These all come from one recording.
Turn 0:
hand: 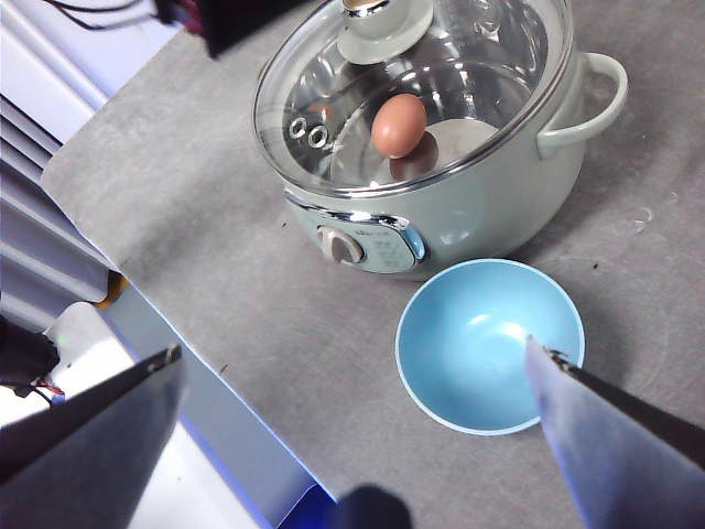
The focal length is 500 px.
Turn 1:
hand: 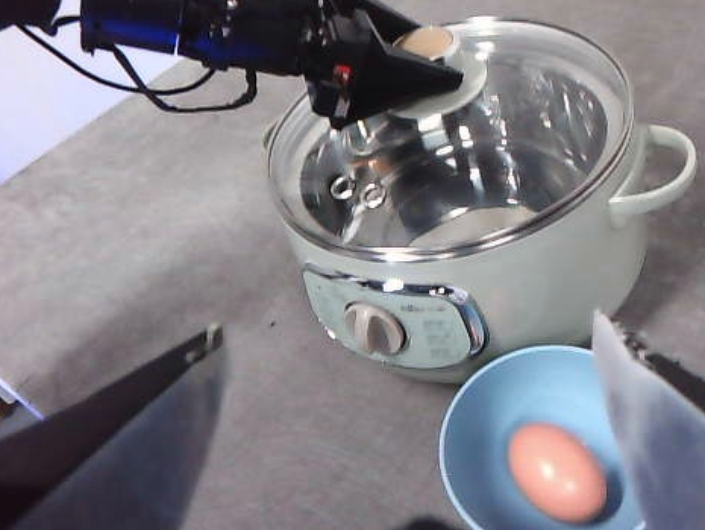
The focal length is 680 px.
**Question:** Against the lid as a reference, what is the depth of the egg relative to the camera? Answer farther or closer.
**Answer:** closer

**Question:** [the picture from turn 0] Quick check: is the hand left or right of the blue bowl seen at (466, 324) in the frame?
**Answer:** left

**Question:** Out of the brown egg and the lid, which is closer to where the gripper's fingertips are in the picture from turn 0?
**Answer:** the brown egg

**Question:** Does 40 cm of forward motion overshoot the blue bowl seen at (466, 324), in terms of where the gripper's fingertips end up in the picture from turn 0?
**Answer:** yes

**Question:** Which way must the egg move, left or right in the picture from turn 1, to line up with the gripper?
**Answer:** left

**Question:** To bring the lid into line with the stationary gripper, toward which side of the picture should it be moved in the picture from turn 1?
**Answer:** left

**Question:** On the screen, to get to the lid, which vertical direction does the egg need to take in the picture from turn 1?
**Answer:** up

